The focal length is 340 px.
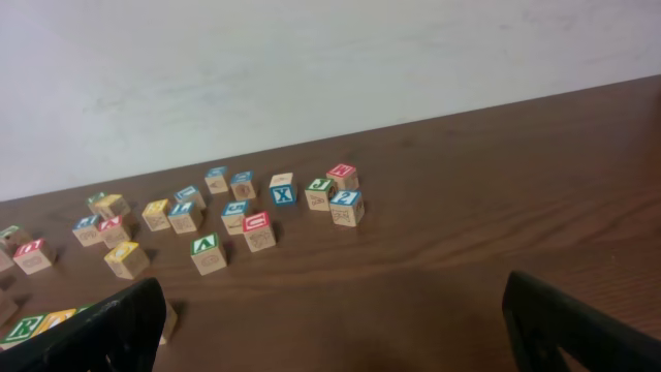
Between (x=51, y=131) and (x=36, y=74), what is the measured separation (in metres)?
0.10

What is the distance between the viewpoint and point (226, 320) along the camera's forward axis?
309 millimetres

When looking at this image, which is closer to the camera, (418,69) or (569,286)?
(569,286)

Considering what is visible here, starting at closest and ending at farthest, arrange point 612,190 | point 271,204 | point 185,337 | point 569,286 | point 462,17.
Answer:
point 569,286 < point 185,337 < point 612,190 < point 271,204 < point 462,17

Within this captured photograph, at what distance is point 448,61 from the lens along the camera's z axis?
1.831 ft

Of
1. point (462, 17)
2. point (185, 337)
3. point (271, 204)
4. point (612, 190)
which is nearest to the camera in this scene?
point (185, 337)

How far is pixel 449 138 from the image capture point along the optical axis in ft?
1.71

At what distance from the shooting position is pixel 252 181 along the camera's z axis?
481 millimetres

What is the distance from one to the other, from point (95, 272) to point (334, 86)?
0.44 meters

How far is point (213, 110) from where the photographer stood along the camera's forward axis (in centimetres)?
59.7

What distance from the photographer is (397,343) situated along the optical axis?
25.6 centimetres

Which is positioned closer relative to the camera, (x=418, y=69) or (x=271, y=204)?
(x=271, y=204)

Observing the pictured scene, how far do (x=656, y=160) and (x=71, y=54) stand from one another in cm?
83.2

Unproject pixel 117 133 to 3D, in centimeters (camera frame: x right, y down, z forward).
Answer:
(-39.0, -9.4, 61.8)

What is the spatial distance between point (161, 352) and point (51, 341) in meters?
0.28

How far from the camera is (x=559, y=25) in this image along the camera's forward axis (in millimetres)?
530

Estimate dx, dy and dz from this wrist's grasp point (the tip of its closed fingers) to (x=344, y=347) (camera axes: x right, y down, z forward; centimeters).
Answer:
(1.4, 9.4, 16.8)

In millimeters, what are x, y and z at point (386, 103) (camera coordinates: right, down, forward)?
(105, -143, 595)

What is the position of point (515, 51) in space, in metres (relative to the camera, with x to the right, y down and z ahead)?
(0.312, -0.220, 0.550)

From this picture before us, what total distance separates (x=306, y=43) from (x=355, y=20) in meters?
0.09

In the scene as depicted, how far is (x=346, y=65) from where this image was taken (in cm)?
56.0

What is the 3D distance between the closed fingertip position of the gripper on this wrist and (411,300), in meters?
0.21

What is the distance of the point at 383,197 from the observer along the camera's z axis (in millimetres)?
424

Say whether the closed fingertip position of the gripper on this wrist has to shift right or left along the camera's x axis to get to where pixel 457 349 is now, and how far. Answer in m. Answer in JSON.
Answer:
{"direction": "right", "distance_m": 0.095}

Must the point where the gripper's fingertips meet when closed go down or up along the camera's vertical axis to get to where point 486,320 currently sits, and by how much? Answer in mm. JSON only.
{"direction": "down", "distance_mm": 70}

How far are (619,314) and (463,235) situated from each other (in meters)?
0.13
